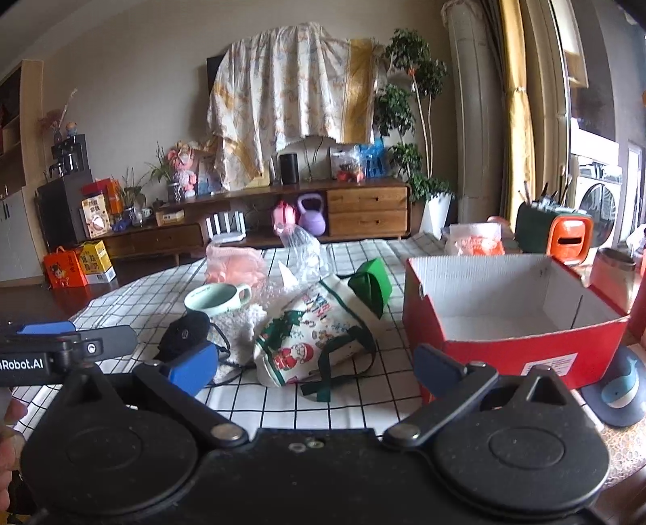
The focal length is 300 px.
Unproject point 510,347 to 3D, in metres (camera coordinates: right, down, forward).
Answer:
(0.186, 0.070, 0.241)

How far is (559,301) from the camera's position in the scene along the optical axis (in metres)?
0.379

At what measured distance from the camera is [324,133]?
170.5 cm

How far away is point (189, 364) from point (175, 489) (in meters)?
0.070

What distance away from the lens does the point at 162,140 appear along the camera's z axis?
1850mm

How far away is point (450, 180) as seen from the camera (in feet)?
5.987

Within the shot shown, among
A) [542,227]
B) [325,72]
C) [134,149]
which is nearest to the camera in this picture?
[542,227]

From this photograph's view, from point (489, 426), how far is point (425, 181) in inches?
73.73

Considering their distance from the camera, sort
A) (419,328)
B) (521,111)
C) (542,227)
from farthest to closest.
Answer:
(521,111) → (542,227) → (419,328)

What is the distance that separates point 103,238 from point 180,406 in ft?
7.814

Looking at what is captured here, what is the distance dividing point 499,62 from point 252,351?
6.424 ft

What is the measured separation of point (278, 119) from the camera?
1.702m

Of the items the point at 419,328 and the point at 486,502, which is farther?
the point at 419,328

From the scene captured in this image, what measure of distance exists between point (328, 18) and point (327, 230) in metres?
1.491

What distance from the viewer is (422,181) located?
5.611ft

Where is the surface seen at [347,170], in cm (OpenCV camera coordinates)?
(17.6, -63.4, 175.1)

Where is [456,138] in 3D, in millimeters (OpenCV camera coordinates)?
(916, -904, 1702)

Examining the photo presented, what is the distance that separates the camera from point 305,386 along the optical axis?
1.055 ft

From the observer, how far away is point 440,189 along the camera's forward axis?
67.55 inches

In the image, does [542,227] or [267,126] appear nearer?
[542,227]

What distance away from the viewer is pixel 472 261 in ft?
1.385

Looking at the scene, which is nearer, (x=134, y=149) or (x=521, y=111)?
(x=521, y=111)

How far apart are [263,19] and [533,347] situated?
2281mm
